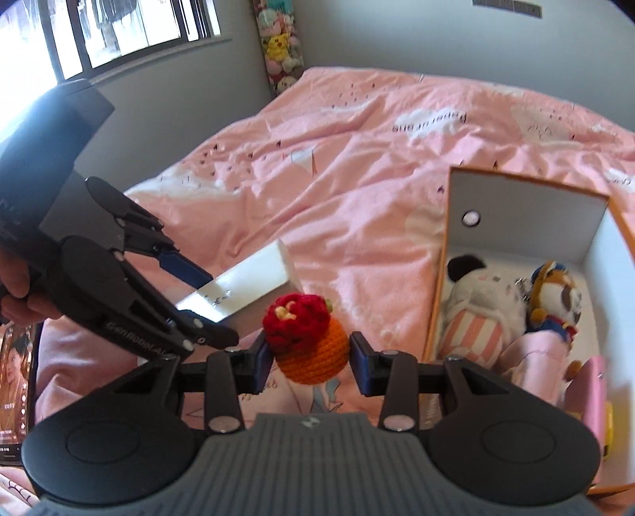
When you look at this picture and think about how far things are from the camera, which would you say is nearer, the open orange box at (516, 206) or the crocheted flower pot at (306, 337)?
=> the crocheted flower pot
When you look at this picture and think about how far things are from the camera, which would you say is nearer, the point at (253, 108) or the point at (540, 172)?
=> the point at (540, 172)
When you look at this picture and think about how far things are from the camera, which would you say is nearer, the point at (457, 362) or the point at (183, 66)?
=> the point at (457, 362)
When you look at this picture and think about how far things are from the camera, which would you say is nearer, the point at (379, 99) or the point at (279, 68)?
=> the point at (379, 99)
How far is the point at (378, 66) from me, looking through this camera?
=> 1.612 metres
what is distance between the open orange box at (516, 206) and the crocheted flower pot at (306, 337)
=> 0.300 metres
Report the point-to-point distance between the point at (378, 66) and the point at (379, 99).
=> 1.364 metres
